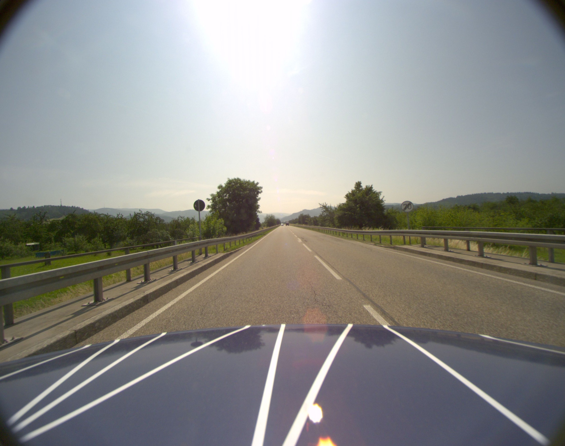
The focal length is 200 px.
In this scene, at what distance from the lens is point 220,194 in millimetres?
30409

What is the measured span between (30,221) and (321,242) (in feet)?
252

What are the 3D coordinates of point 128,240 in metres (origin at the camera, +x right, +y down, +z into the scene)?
(-33.31, 3.26, 42.66)

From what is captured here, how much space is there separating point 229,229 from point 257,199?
7.31m

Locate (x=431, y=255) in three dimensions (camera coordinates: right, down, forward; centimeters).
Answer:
(607, 125, 816)

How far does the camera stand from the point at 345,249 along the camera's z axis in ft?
41.8

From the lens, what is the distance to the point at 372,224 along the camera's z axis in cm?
2645

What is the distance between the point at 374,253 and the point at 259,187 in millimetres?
26695

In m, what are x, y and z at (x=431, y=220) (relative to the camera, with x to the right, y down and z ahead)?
(27.93, -0.88, 37.40)

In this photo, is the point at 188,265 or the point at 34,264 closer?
the point at 188,265

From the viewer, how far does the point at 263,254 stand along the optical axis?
11.5 meters

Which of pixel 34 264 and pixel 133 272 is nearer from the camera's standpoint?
pixel 133 272

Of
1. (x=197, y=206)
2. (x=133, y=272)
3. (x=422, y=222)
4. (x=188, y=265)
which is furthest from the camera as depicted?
(x=422, y=222)

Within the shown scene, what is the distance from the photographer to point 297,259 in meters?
10.0

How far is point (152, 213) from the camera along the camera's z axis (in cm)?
5569

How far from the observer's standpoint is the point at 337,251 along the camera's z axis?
12237 mm

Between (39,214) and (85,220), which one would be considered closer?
(85,220)

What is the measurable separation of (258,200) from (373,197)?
18.0 metres

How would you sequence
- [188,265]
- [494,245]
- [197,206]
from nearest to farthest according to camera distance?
1. [494,245]
2. [188,265]
3. [197,206]

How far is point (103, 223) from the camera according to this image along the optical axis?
162 feet

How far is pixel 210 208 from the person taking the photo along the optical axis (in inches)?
1261

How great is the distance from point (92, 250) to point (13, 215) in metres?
35.3

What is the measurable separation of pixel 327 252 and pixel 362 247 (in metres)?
3.52
